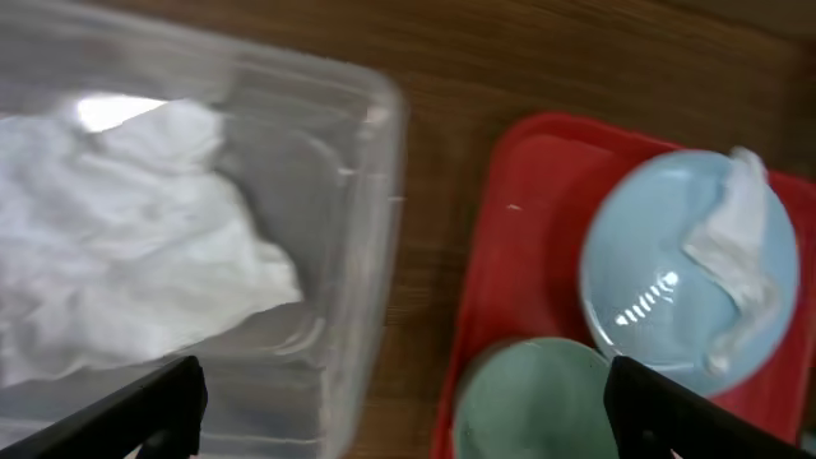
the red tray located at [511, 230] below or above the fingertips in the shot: Above.
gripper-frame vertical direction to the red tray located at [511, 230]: Down.
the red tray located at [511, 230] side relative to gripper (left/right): Right.
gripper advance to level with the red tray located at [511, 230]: 20.4 cm.
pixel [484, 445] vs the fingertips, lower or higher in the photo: Lower.
